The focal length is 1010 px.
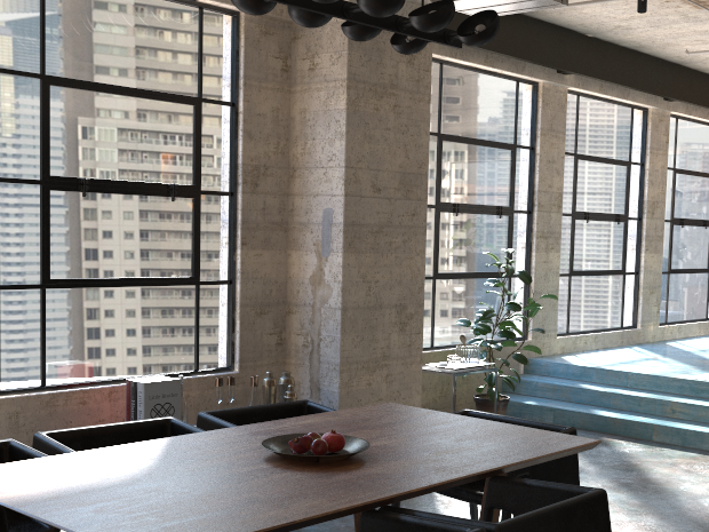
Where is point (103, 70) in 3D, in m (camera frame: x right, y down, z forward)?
(-1.56, -1.22, 6.52)

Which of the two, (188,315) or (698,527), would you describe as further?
(188,315)

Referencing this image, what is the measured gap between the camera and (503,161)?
9.61m

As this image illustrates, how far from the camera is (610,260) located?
11144 millimetres

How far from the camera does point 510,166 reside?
31.8ft

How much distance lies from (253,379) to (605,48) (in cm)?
561

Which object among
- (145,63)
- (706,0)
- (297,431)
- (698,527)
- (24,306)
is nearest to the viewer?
(297,431)

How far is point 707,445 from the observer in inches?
308

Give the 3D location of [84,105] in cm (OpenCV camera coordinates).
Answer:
(-166, -98, 643)

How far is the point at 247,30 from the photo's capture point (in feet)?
23.8

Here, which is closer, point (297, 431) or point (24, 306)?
point (297, 431)

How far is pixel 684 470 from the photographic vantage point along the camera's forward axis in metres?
7.15

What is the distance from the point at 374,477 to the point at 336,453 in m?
0.39

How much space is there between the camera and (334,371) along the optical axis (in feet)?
23.8

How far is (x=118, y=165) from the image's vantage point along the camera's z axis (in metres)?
6.62

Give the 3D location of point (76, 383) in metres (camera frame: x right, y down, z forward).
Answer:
(-1.74, 0.74, 6.42)

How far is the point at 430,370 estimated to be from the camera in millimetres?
8067

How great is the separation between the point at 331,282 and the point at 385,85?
4.88 ft

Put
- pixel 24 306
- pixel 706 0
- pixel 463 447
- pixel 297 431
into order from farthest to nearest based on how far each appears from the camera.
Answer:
pixel 706 0, pixel 24 306, pixel 297 431, pixel 463 447

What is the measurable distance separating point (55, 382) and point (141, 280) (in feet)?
2.85

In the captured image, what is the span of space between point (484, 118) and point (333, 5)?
18.0 ft

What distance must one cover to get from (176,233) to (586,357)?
15.9ft
